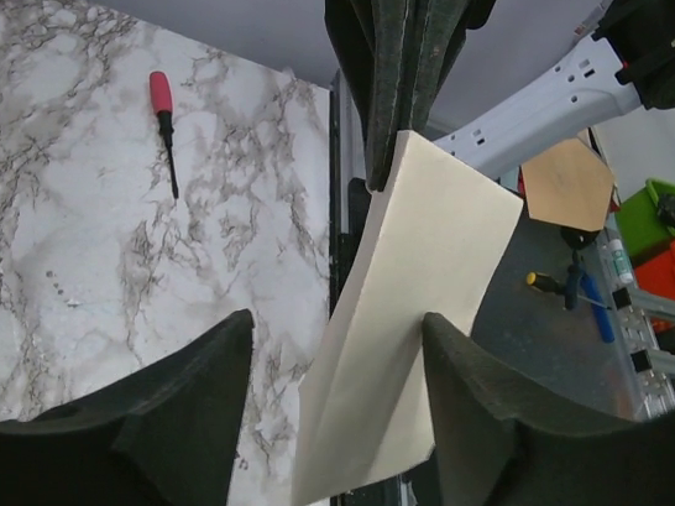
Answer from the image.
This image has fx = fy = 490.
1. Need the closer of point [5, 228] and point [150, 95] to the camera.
point [5, 228]
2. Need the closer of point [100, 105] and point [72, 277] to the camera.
point [72, 277]
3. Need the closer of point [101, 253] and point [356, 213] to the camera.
point [101, 253]
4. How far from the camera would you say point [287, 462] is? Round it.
45 centimeters
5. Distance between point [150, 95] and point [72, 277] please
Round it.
25 centimeters
